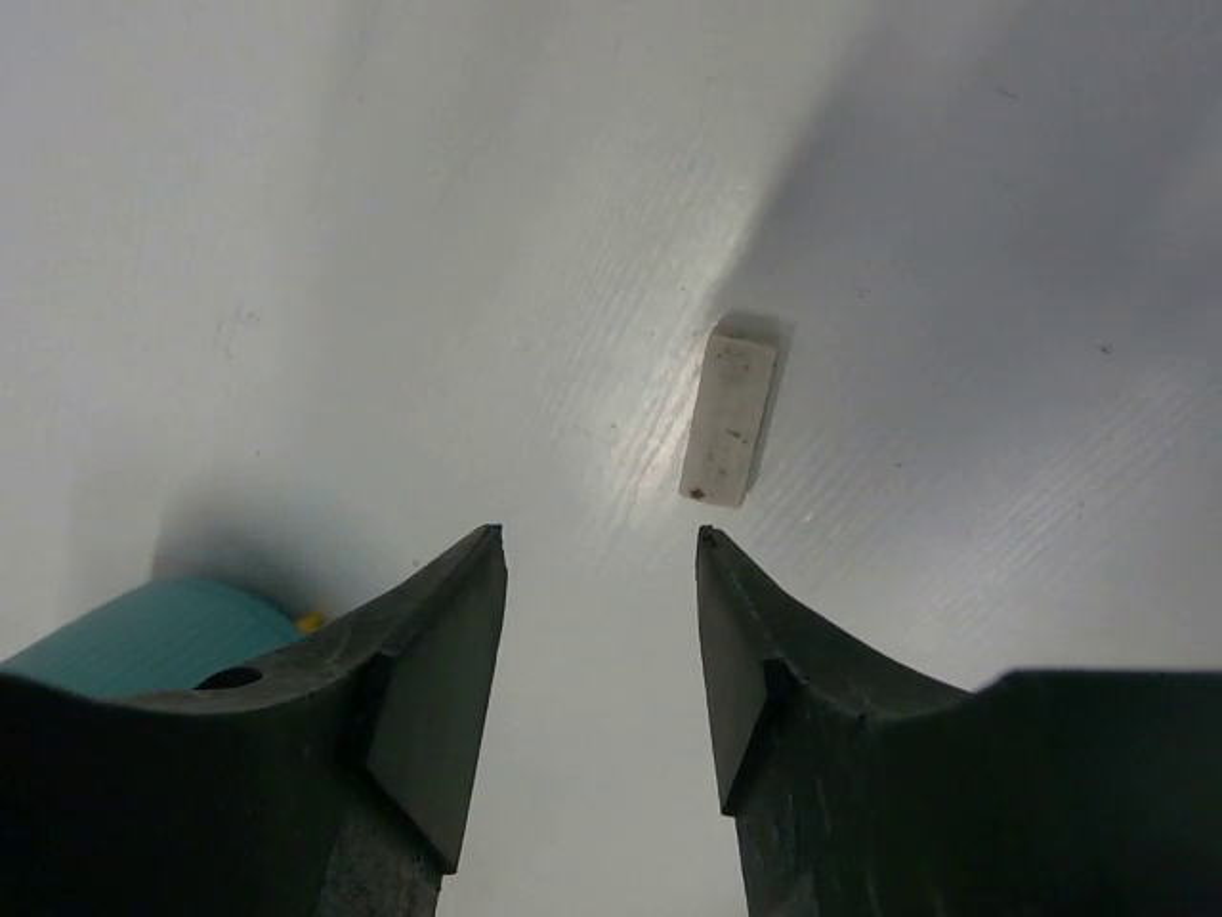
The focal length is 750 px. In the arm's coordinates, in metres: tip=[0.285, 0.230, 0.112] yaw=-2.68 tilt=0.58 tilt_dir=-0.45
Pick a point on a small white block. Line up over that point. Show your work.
Small white block: at (739, 367)
Going straight down, the gripper lands at: (719, 406)
Offset right in the image ≈ 0.006 m
Offset up in the image ≈ 0.012 m
Image right, in the arm's axes = (cos(yaw), sin(yaw)) = (cos(-2.68), sin(-2.68)) = (-0.895, -0.445)
Image up, in the arm's axes = (-sin(yaw), cos(yaw)) = (0.445, -0.895)
Move = offset right · image right + offset up · image up = 0.006 · (-0.895, -0.445) + 0.012 · (0.445, -0.895) = (0.000, -0.013) m
New position = tip + move = (0.285, 0.230) + (0.000, -0.013) = (0.285, 0.217) m
Length of the move = √(0.000² + (-0.013)²) = 0.013 m
Lined up before the move (within 0.02 m)? 0.013 < 0.02, so yes
